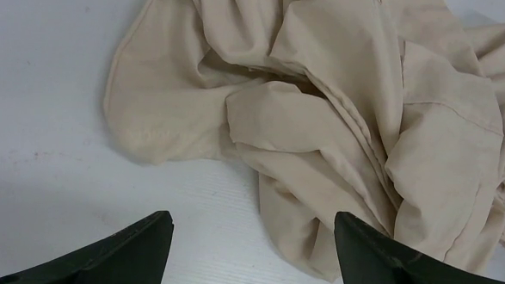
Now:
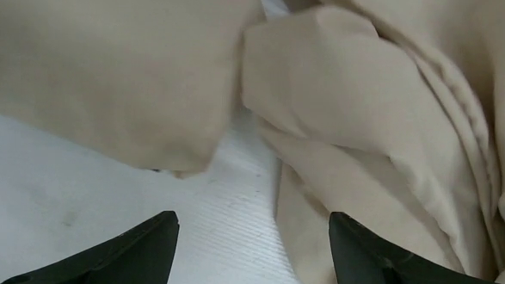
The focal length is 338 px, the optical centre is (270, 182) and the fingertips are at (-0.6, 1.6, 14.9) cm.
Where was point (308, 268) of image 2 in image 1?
[286, 242]
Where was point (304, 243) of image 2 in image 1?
[280, 223]
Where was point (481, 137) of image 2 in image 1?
[367, 136]
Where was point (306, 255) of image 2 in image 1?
[284, 233]
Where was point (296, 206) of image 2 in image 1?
[271, 198]
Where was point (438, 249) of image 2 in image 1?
[359, 207]
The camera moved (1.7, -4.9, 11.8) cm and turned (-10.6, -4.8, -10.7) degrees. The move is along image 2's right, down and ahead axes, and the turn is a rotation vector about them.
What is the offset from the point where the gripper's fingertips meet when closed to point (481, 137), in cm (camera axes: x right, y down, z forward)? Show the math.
Same point in image 1: (367, 136)
Lens distortion: small
Without the rotation = (367, 136) rotated by (10.6, 4.8, 10.7) degrees = (416, 91)
Disparity in x = 416 - 481 = -65 px
Pixels from centre = 416 - 270 = 146 px
Depth = (focal length · move right - pixels from centre · move ahead) / disparity = (338 · 1.7 - 146 · 11.8) / (-65) = (574.6 - 1722.8) / (-65) = -1148.2 / (-65) = 17.7 cm
Right of the camera = (x - centre x) · depth / focal length = (481 - 270) · 17.7 / 338 = 11.0 cm
Down from the camera = (y - centre y) · depth / focal length = (137 - 182) · 17.7 / 338 = -2.4 cm
Offset = (right, down, depth) - fingertips = (11.0, -2.4, 17.7) - (-0.6, 1.6, 14.9) = (11.6, -4.0, 2.8) cm
Between the fingers? no
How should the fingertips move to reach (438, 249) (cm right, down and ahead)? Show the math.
Same point in image 1: (359, 207)
Lens distortion: small
Without the rotation = (359, 207) rotated by (10.6, 4.8, 10.7) degrees = (389, 164)
Disparity in y = 164 - 249 = -85 px
Pixels from centre = 164 - 182 = -18 px
Depth = (focal length · move down - pixels from centre · move ahead) / disparity = (338 · (-4.9) - (-18) · 11.8) / (-85) = (-1656.2 - (-212.4)) / (-85) = -1443.8 / (-85) = 17.0 cm
Right of the camera = (x - centre x) · depth / focal length = (438 - 270) · 17.0 / 338 = 8.4 cm
Down from the camera = (y - centre y) · depth / focal length = (249 - 182) · 17.0 / 338 = 3.4 cm
Offset = (right, down, depth) - fingertips = (8.4, 3.4, 17.0) - (-0.6, 1.6, 14.9) = (9.0, 1.8, 2.1) cm
Between the fingers? no
